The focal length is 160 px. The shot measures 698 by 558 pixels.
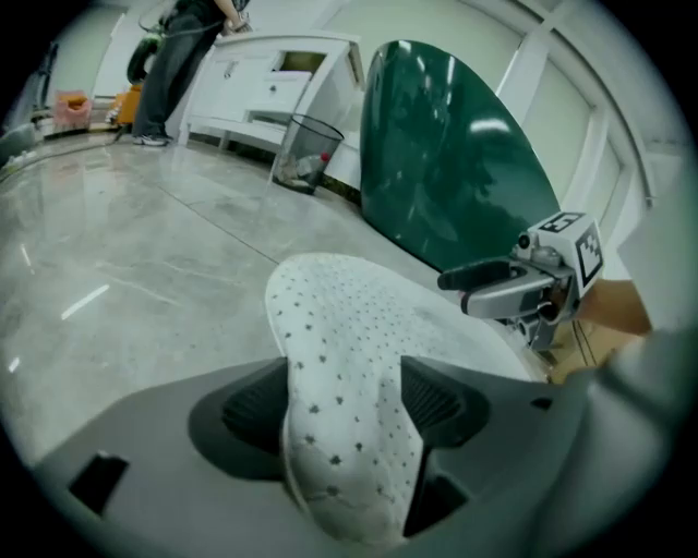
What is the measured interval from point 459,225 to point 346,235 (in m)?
0.388

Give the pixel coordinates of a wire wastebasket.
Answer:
[304,154]

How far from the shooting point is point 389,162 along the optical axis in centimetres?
45.7

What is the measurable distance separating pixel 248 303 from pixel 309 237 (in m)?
0.192

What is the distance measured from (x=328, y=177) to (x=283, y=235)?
101.2 cm

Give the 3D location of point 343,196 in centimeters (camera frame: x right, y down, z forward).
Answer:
(-4.2, -56.9, 106.5)

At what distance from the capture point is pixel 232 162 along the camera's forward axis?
0.612 meters

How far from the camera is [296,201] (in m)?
0.458

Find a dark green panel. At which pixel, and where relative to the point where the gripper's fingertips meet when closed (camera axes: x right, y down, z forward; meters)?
[448,162], offset (0.282, -0.393, 0.268)

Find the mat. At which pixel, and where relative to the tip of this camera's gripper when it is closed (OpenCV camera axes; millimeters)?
(360, 316), offset (4, -13, 63)

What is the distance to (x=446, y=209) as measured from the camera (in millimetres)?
458

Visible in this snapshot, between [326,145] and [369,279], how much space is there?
567mm

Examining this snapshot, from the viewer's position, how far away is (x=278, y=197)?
40.9 cm

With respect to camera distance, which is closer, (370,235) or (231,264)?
(231,264)

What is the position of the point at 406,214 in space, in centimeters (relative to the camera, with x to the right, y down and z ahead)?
(19.2, -21.8, 51.6)

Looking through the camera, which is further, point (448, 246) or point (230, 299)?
point (448, 246)

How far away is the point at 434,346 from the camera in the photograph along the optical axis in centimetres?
19.1

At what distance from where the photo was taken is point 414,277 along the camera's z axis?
385 mm

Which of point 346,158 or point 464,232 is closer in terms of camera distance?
point 464,232

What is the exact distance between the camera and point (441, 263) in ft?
1.829
